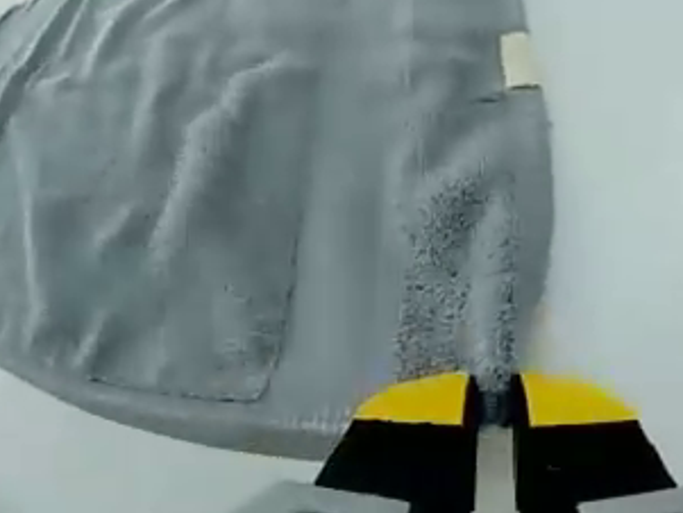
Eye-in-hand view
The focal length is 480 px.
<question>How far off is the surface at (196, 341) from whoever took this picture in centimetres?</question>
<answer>18.3 cm</answer>
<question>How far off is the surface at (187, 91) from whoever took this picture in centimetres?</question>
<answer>24.6 cm</answer>
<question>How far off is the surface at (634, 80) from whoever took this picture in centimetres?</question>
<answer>18.1 cm</answer>
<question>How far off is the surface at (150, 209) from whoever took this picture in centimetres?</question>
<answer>21.6 cm</answer>
